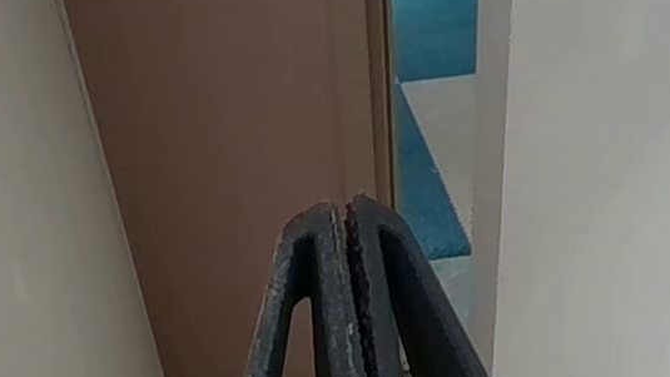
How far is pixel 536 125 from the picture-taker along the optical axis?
608mm

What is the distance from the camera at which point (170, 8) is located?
2.689 ft

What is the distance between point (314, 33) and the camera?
860 mm

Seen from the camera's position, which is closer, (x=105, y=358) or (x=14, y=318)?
(x=14, y=318)

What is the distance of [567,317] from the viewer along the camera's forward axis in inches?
27.45

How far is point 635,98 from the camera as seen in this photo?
2.055 feet

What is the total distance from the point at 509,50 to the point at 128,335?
16.73 inches

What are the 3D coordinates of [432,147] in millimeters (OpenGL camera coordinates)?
(188, 78, -1655)

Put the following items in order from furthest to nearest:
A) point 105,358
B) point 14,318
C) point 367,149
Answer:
point 367,149 → point 105,358 → point 14,318

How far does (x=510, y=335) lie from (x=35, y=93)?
42.2cm

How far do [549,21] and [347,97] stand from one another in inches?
12.72

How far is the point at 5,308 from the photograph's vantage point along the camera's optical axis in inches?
18.22

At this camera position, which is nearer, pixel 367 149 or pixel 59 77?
pixel 59 77

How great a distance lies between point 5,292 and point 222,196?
46.4cm

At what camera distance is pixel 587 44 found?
0.59m

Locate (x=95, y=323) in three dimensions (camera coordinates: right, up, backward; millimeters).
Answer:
(-196, -110, -650)

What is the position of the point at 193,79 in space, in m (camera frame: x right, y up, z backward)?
(-0.149, 0.112, -0.856)

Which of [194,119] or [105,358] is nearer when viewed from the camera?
[105,358]

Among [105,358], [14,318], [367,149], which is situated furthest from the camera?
[367,149]

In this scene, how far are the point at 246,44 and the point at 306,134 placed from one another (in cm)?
12.1

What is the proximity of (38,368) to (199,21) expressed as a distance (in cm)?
43.9

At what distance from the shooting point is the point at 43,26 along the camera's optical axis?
25.42 inches

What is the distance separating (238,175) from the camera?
918 mm
